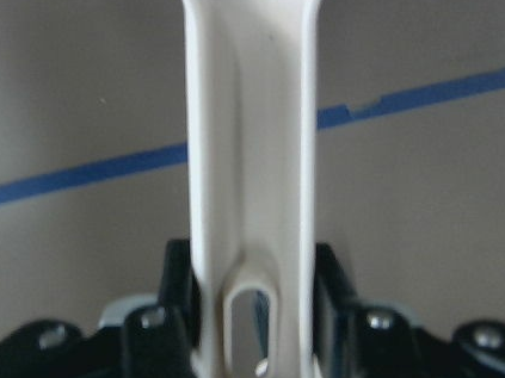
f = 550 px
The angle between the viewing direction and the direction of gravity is 21°.
